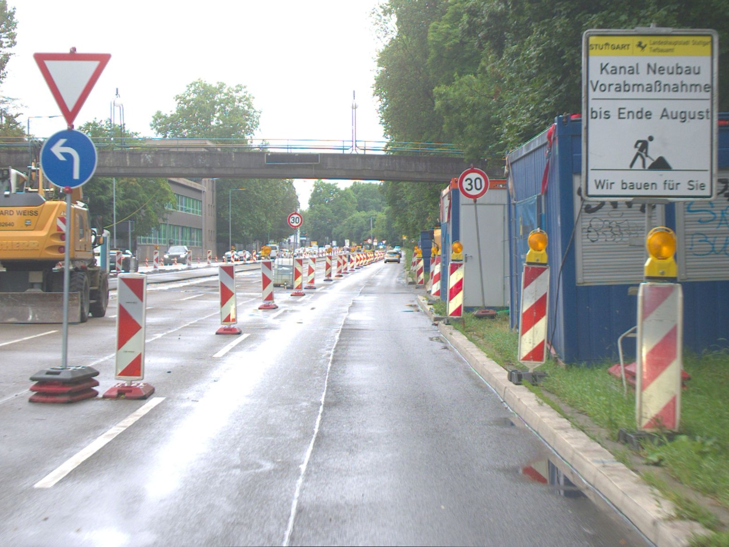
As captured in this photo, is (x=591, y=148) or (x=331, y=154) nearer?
(x=591, y=148)

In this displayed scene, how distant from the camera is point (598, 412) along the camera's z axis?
13376 millimetres

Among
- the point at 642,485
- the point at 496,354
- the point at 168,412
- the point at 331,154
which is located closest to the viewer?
the point at 642,485

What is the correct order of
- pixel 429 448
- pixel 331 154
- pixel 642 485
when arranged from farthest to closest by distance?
pixel 331 154 > pixel 429 448 > pixel 642 485

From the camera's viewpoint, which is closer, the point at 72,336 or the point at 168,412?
the point at 168,412

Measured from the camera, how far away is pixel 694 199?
1472cm

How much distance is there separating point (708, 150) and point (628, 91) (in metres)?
0.92

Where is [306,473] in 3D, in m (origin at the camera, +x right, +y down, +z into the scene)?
(-0.40, 1.37, 10.78)

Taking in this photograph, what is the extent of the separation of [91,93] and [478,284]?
593 inches

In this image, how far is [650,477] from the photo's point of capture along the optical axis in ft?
32.5

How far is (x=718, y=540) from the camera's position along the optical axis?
301 inches

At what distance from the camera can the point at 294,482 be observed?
33.7 feet

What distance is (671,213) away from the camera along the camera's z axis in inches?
678

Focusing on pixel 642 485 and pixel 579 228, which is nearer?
pixel 642 485

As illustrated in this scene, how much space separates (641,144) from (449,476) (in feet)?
16.8

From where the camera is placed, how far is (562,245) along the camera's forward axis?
18.5 m

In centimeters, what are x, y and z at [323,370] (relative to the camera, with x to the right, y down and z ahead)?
(-52, 121, 1966)

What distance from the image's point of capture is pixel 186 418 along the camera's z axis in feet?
45.7

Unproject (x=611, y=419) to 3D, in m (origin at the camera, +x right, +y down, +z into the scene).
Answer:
(1.98, 1.16, 12.53)

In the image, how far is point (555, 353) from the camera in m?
16.5

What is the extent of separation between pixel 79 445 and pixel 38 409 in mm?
2681

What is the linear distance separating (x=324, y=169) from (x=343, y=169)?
888 mm

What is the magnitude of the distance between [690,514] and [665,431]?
264 centimetres
